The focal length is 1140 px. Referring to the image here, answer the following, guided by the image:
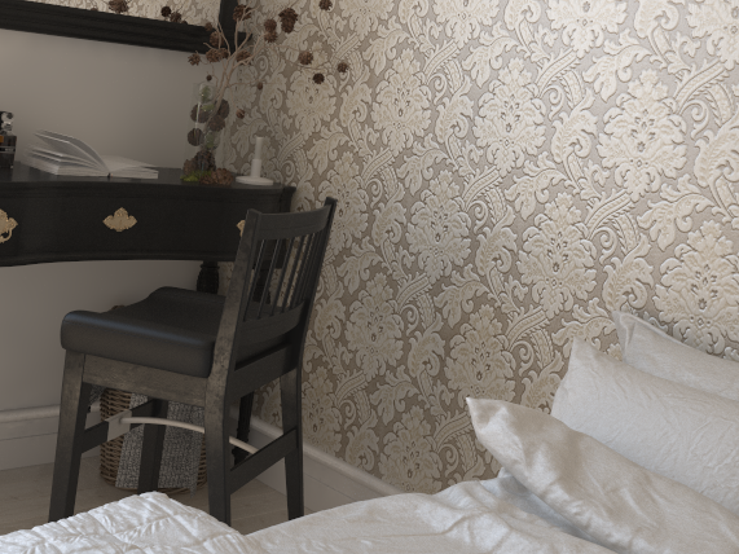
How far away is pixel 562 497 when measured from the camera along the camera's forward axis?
182 cm

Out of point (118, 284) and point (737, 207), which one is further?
point (118, 284)

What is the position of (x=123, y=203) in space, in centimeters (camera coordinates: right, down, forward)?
(-61, -18, 284)

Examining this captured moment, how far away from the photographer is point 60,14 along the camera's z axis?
2956mm

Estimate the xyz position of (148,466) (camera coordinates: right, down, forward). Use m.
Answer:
(-0.53, 0.44, 2.87)

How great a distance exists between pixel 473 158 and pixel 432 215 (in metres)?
0.19

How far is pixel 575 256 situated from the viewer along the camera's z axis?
2493mm

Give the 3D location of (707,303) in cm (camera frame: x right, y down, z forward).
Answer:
(66, 5, 226)

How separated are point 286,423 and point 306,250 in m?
0.45

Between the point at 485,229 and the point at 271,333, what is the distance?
0.57m

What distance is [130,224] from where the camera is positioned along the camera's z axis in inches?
113

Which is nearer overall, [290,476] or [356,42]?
[290,476]

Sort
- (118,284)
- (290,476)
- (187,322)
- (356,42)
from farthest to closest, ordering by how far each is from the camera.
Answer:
(118,284) → (356,42) → (290,476) → (187,322)

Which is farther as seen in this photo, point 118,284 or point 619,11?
point 118,284

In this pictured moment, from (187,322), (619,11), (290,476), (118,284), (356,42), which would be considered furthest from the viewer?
(118,284)

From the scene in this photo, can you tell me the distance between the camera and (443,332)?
280 cm

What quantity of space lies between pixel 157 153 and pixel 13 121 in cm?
45

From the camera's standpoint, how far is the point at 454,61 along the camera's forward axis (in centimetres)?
274

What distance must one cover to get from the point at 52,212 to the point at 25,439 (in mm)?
794

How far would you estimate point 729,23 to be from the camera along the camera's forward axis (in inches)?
85.9

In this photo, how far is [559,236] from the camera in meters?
2.52

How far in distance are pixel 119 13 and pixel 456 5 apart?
988 millimetres

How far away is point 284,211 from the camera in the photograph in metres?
3.21
